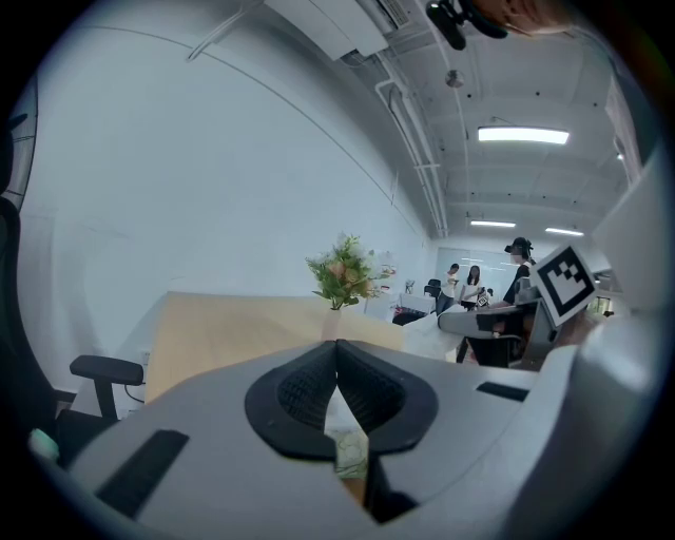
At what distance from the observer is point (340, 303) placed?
47.0cm

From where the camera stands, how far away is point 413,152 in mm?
1748

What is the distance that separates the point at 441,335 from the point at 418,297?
3.004 meters

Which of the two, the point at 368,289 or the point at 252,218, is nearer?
the point at 368,289

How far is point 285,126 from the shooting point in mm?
844

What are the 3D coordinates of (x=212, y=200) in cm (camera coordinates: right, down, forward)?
(-62.7, -33.3, 64.5)

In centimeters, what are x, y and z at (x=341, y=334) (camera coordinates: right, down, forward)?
(1.5, 26.6, 59.3)

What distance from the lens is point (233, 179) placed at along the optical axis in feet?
2.301

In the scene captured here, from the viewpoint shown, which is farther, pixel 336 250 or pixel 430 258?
pixel 430 258

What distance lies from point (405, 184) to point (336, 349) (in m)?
3.209

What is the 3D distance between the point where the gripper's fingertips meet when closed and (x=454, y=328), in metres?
0.144

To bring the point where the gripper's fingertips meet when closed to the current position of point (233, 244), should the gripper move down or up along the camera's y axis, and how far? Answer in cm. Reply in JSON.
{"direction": "up", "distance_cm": 17.6}

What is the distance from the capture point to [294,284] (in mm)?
1103

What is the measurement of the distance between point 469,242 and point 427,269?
1729mm

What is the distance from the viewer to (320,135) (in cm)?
107.6

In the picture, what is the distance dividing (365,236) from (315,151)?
3.265 ft

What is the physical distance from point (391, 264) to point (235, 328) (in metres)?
1.746

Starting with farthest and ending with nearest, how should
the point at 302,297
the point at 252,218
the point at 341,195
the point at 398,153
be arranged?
the point at 398,153 > the point at 341,195 > the point at 302,297 > the point at 252,218

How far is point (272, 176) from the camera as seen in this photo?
2.844ft

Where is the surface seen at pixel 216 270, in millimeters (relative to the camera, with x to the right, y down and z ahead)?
(-626, 19, 712)

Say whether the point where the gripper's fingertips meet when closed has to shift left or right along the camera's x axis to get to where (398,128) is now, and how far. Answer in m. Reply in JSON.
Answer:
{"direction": "right", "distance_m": 0.706}

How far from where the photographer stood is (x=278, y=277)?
3.285 ft

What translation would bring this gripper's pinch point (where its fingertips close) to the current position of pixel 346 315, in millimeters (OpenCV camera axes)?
(44, 224, 764)

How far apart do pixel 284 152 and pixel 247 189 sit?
1.235 ft

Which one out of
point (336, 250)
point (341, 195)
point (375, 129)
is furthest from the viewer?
point (375, 129)

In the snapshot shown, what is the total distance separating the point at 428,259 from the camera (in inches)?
185.68

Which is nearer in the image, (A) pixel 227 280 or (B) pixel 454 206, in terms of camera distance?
(A) pixel 227 280
